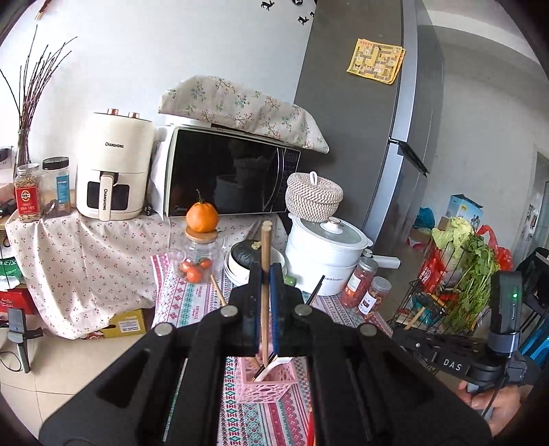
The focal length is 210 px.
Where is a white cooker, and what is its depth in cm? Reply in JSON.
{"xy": [328, 248], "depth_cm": 48.6}
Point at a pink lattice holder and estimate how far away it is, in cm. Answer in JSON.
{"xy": [277, 383], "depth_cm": 20.7}
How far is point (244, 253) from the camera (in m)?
0.508
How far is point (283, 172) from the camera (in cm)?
69.9
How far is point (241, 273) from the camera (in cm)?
49.0
